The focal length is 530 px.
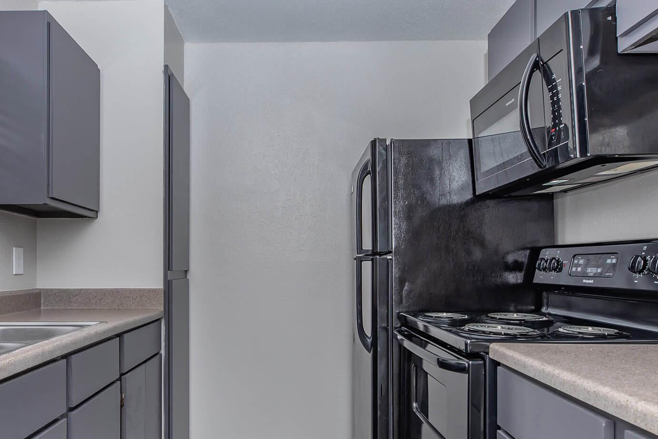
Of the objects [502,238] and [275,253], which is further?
[275,253]

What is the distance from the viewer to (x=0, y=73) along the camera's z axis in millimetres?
2006

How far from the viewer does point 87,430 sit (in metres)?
1.49

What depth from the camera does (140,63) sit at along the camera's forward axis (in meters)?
2.63

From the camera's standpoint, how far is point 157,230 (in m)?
2.54

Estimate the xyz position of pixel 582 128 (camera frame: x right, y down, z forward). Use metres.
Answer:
(0.67, -0.23, 1.51)

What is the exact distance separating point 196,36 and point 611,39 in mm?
2274

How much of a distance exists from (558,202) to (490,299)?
1.68 ft

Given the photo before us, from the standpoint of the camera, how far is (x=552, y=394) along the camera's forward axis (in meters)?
1.06

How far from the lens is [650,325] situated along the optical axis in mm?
1562

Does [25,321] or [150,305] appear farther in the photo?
[150,305]

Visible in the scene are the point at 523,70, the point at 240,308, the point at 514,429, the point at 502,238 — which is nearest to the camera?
the point at 514,429

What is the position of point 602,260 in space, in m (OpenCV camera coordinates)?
(0.89, 0.14, 1.82)

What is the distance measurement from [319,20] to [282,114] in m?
0.54

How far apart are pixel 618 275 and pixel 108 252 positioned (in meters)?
2.15

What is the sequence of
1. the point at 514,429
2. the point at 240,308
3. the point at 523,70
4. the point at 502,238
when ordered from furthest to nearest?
the point at 240,308
the point at 502,238
the point at 523,70
the point at 514,429

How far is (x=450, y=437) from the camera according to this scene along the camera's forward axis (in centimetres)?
151

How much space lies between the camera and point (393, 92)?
10.7ft

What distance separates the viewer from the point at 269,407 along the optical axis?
3.00 m

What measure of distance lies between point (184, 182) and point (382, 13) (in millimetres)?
1386

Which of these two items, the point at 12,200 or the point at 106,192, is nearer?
the point at 12,200

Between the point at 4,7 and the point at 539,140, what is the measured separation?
228 centimetres

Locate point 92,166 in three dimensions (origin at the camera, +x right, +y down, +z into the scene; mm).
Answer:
(-1119, -244, 2427)
